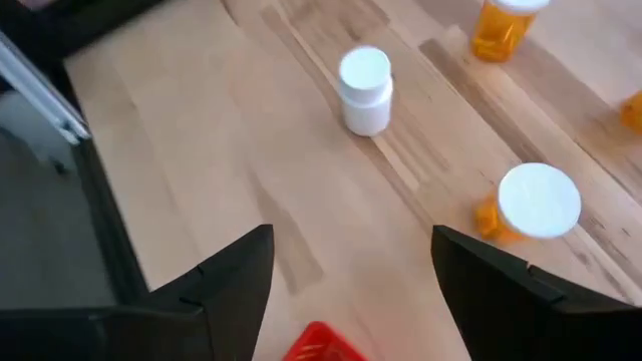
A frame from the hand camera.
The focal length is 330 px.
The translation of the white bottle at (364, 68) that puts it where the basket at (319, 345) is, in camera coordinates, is 31 mm to the left, 178 mm down and 29 mm back.
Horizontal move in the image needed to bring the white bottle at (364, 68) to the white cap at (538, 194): right.
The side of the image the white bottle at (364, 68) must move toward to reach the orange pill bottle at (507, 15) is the right.
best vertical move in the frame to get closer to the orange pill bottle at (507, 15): up
